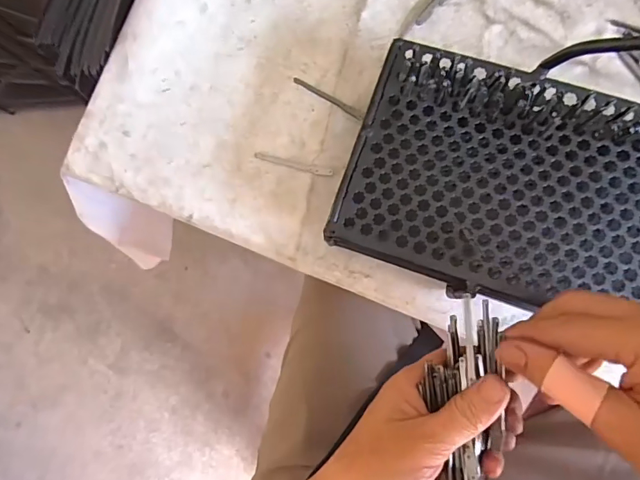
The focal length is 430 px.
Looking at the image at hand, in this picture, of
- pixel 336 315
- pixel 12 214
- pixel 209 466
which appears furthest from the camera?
pixel 12 214

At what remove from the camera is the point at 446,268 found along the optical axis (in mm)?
269

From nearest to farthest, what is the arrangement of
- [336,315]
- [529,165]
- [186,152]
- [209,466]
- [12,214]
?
[529,165], [186,152], [336,315], [209,466], [12,214]

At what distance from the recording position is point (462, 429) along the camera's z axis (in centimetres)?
23.2

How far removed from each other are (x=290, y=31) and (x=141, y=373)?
0.83m

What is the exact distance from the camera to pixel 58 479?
93.6cm

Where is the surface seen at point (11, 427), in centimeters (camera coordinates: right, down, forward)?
(-69.1, 42.1, 97.4)

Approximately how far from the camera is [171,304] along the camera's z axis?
959 millimetres

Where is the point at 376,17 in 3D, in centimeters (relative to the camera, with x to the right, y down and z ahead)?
(4.7, -18.6, 36.1)

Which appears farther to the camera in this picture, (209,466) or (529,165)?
(209,466)

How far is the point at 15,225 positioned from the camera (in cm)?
110.2

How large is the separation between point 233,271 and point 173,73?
2.226 feet

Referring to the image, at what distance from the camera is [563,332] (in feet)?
0.69

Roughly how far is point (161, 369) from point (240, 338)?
180 mm

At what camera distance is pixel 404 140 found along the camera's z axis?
0.28m

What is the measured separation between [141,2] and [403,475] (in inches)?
16.54

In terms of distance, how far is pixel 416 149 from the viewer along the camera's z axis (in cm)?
28.0

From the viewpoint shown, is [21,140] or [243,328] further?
[21,140]

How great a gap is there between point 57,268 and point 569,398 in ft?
3.51

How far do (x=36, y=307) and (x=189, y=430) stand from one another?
1.484ft

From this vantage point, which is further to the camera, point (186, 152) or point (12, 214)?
point (12, 214)

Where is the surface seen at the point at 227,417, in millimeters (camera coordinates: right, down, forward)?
(-198, 382, 935)

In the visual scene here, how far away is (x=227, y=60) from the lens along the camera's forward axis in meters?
0.38
